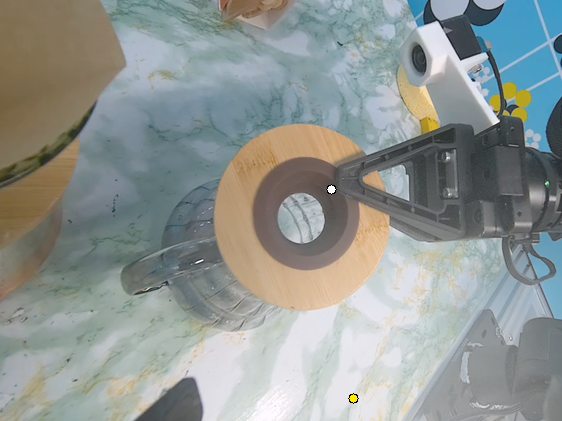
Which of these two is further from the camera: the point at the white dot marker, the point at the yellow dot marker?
The point at the yellow dot marker.
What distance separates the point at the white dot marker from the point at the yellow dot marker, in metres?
About 0.215 m.
